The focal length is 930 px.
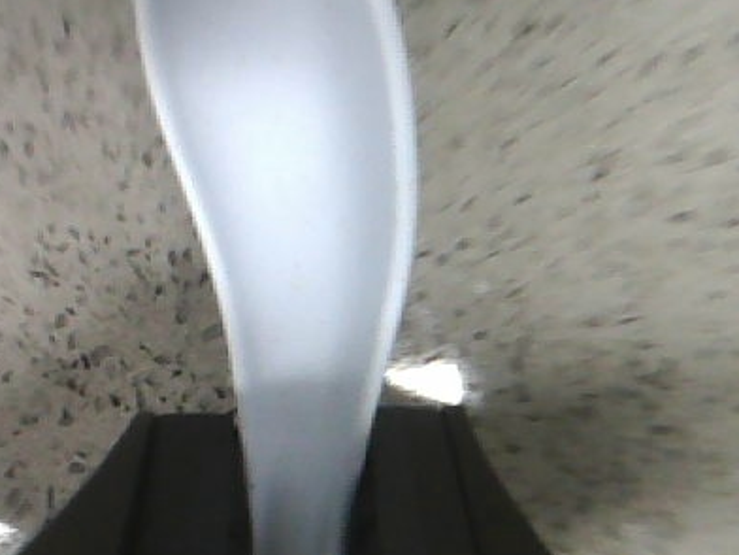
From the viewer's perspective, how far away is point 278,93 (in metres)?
0.127

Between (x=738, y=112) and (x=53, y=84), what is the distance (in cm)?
11.6

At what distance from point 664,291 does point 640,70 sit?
0.038 metres

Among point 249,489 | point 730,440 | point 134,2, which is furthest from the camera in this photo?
point 730,440

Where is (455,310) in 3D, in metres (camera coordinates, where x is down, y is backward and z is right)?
(0.006, -0.161, 0.015)

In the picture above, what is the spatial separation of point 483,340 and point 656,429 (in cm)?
3.4

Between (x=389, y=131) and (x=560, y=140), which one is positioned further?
(x=560, y=140)

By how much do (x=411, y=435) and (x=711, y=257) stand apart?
88 millimetres

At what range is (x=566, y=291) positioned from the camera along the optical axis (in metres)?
0.164

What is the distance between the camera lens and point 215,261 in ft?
0.419

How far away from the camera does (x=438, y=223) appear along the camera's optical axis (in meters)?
0.160

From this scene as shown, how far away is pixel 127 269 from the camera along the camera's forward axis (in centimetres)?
15.1

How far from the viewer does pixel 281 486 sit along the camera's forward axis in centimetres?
10.9

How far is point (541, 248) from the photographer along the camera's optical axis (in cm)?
16.2

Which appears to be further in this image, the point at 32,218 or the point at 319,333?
the point at 32,218

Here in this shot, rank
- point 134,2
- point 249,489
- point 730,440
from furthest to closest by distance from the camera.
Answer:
point 730,440 > point 134,2 > point 249,489

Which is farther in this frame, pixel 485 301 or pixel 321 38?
pixel 485 301

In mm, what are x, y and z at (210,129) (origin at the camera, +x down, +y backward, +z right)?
(-21, -133, -23)

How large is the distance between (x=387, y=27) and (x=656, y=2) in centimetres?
6.4

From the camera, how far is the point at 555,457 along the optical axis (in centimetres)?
16.5

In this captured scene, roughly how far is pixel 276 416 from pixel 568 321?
0.069m

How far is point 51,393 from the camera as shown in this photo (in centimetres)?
15.2

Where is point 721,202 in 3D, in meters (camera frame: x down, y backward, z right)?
(-0.013, -0.167, 0.060)
